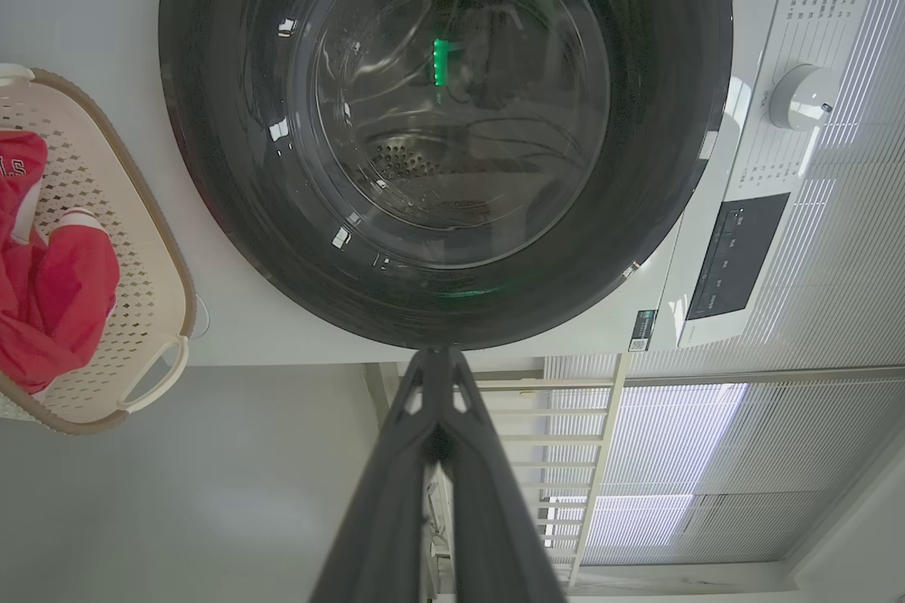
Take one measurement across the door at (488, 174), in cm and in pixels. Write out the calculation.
Real span: about 45.9 cm
Opposite edges: (192, 174), (698, 174)
Span in pixels = 698 - 192 = 506 px
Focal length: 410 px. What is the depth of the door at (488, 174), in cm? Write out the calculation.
Depth = focal length * real span / span in pixels = 410 * 45.9 / 506 = 37.2 cm
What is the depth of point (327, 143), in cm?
42.9
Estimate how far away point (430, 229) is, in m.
0.460
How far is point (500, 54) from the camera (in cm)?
37.9
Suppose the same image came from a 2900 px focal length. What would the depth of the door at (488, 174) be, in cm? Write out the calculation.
Depth = focal length * real span / span in pixels = 2900 * 45.9 / 506 = 263.1 cm
